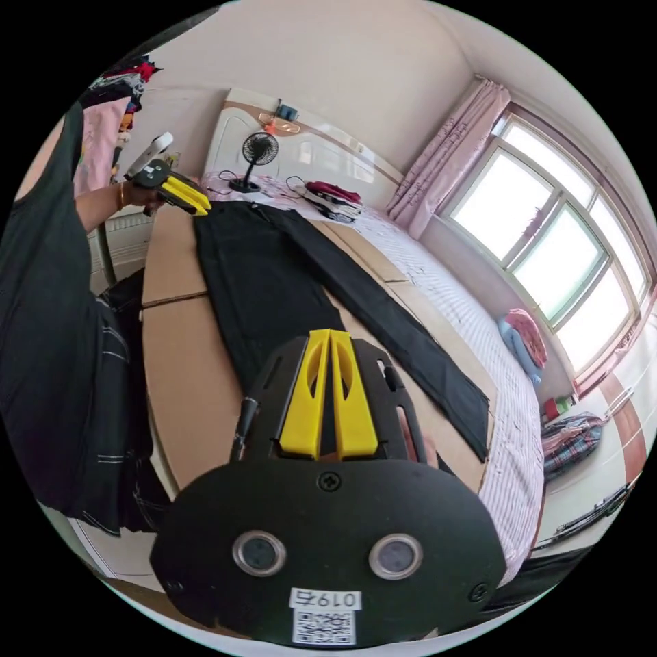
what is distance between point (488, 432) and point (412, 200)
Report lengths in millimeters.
Approximately 2412 mm.
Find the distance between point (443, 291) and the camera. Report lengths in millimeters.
Depth: 1201 mm.
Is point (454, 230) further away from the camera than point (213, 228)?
yes
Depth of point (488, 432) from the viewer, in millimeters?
Approximately 437 mm.
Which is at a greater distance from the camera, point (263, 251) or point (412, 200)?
Point (412, 200), by depth.
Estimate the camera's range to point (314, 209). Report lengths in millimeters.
Close to 1065 mm.
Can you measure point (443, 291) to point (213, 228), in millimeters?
Approximately 1366 mm.
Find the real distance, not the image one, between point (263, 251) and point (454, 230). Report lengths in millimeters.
Best guess: 2303 mm.
